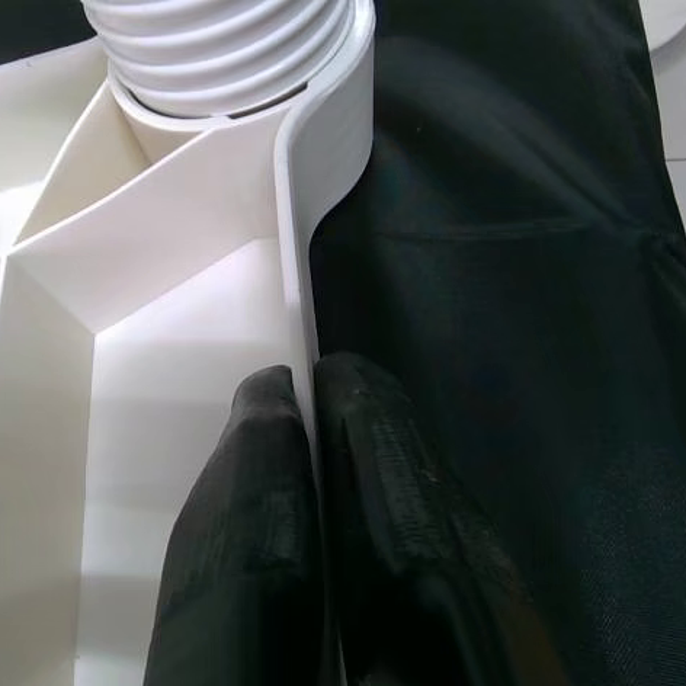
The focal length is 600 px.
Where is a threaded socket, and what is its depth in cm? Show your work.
Position in the image: (227, 60)
Edges: (109, 60), (326, 60)
Apparent span = 326 − 109 = 217 px
Physical span ≈ 4.3 cm
Depth = focal length × physical span / apparent span = 600 × 4.3 / 217 = 11.9 cm
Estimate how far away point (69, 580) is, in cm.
12.3
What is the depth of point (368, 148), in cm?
14.3
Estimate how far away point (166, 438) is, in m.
0.136
